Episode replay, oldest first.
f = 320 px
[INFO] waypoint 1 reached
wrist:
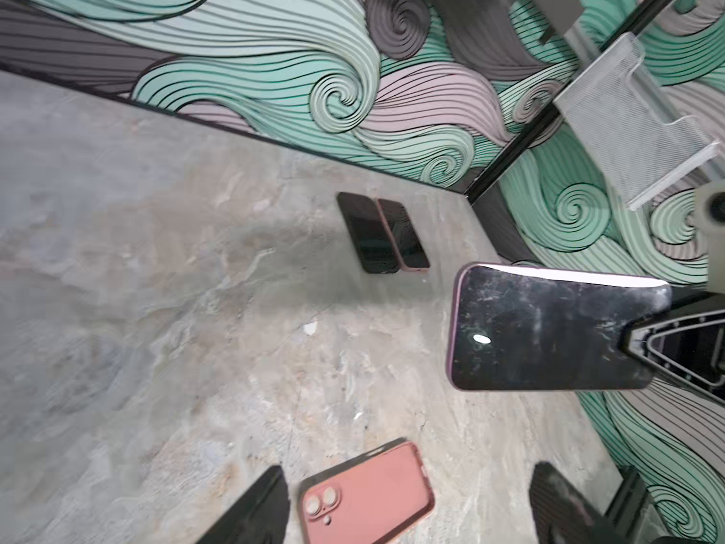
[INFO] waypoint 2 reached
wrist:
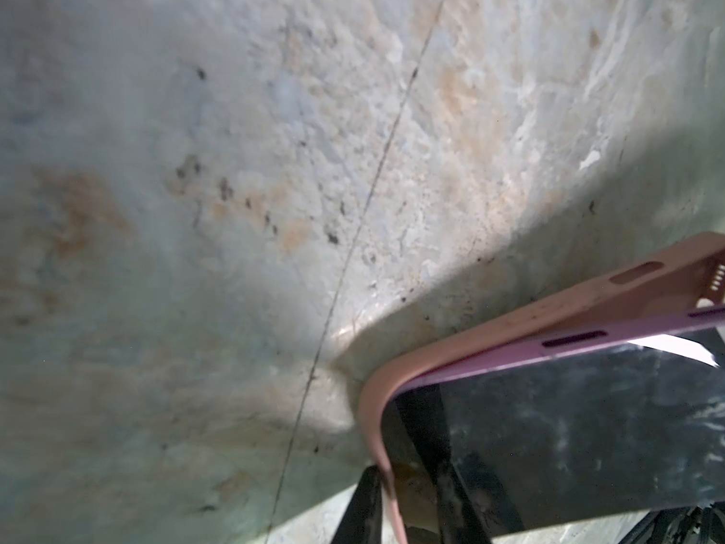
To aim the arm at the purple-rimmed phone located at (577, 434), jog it 49 mm to the right and 12 mm up.
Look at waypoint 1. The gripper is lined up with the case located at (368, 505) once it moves 38 mm to the left and 245 mm down.
